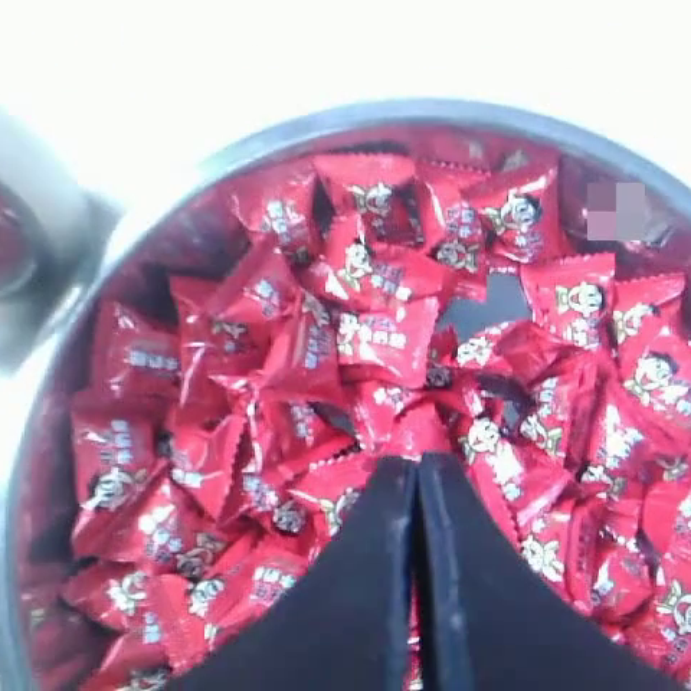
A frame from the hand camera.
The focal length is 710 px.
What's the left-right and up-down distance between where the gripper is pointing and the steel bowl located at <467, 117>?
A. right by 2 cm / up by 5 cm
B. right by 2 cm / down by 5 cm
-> A. right by 2 cm / up by 5 cm
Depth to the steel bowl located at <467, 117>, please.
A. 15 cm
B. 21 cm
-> B. 21 cm
